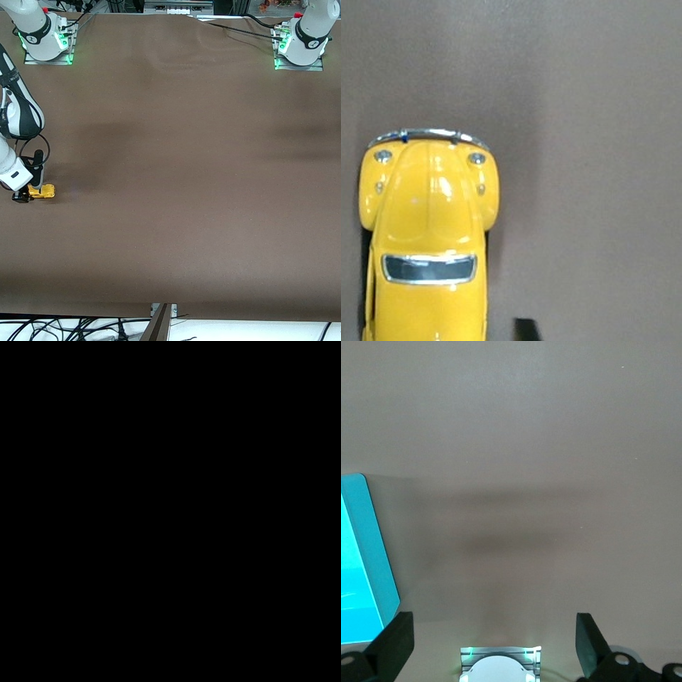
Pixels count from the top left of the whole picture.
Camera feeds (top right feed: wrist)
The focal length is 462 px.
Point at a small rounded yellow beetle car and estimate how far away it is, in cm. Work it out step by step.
Position in the image: (424, 277)
Edges: (366, 277), (486, 277)
Apparent span = 486 - 366 = 120 px
Actual span ~ 3.9 cm
Depth = focal length * actual span / apparent span = 462 * 3.9 / 120 = 15.0 cm
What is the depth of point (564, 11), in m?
0.163
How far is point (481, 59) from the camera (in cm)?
16.3
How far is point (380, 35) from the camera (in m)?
0.157
